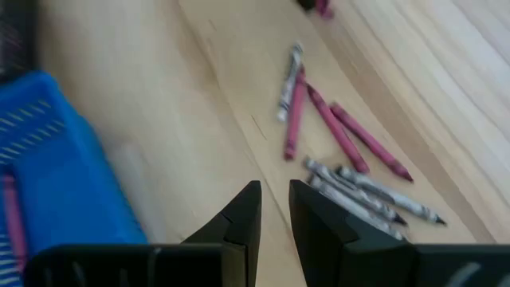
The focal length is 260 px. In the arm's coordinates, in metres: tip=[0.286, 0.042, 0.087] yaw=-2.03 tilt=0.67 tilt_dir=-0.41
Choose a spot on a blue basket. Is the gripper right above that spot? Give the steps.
Blue basket: pixel (76, 210)
Spot straight below the gripper: (271, 208)
Gap right in the picture ≈ -0.157 m
Gap up in the picture ≈ -0.004 m
Picture right, in the arm's axes = (cos(yaw), sin(yaw)) = (cos(-2.03), sin(-2.03)) = (-0.443, -0.896)
Picture up, in the arm's axes = (-sin(yaw), cos(yaw)) = (0.896, -0.443)
Move = gap right × picture right + gap up × picture up = -0.157 × (-0.443, -0.896) + (-0.004) × (0.896, -0.443) = (0.066, 0.142) m
Target = tip + move = (0.286, 0.042) + (0.066, 0.142) = (0.352, 0.184) m
Length of the move = √(0.066² + 0.142²) = 0.157 m
Lined up (within 0.02 m)? 0.157 ≥ 0.02, so no
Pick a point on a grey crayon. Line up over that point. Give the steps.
Grey crayon: pixel (360, 179)
Spot straight below the gripper: (271, 208)
Gap right in the picture ≈ 0.070 m
Gap up in the picture ≈ 0.021 m
Picture right, in the arm's axes = (cos(yaw), sin(yaw)) = (cos(-2.03), sin(-2.03)) = (-0.443, -0.896)
Picture up, in the arm's axes = (-sin(yaw), cos(yaw)) = (0.896, -0.443)
Move = gap right × picture right + gap up × picture up = 0.070 × (-0.443, -0.896) + 0.021 × (0.896, -0.443) = (-0.012, -0.072) m
Target = tip + move = (0.286, 0.042) + (-0.012, -0.072) = (0.274, -0.030) m
Length of the move = √((-0.012)² + (-0.072)²) = 0.073 m
Lined up to begin with (within 0.02 m)? 0.073 ≥ 0.02, so no
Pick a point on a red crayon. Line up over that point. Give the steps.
Red crayon: pixel (378, 150)
Spot straight below the gripper: (271, 208)
Gap right in the picture ≈ 0.090 m
Gap up in the picture ≈ 0.047 m
Picture right, in the arm's axes = (cos(yaw), sin(yaw)) = (cos(-2.03), sin(-2.03)) = (-0.443, -0.896)
Picture up, in the arm's axes = (-sin(yaw), cos(yaw)) = (0.896, -0.443)
Move = gap right × picture right + gap up × picture up = 0.090 × (-0.443, -0.896) + 0.047 × (0.896, -0.443) = (0.002, -0.101) m
Target = tip + move = (0.286, 0.042) + (0.002, -0.101) = (0.288, -0.059) m
Length of the move = √(0.002² + (-0.101)²) = 0.101 m
Lined up to begin with (within 0.02 m)? 0.101 ≥ 0.02, so no
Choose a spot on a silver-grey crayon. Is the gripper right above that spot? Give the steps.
Silver-grey crayon: pixel (285, 98)
Spot straight below the gripper: (271, 208)
Gap right in the picture ≈ 0.013 m
Gap up in the picture ≈ 0.093 m
Picture right, in the arm's axes = (cos(yaw), sin(yaw)) = (cos(-2.03), sin(-2.03)) = (-0.443, -0.896)
Picture up, in the arm's axes = (-sin(yaw), cos(yaw)) = (0.896, -0.443)
Move = gap right × picture right + gap up × picture up = 0.013 × (-0.443, -0.896) + 0.093 × (0.896, -0.443) = (0.078, -0.053) m
Target = tip + move = (0.286, 0.042) + (0.078, -0.053) = (0.364, -0.011) m
Length of the move = √(0.078² + (-0.053)²) = 0.094 m
Lined up (within 0.02 m)? 0.094 ≥ 0.02, so no
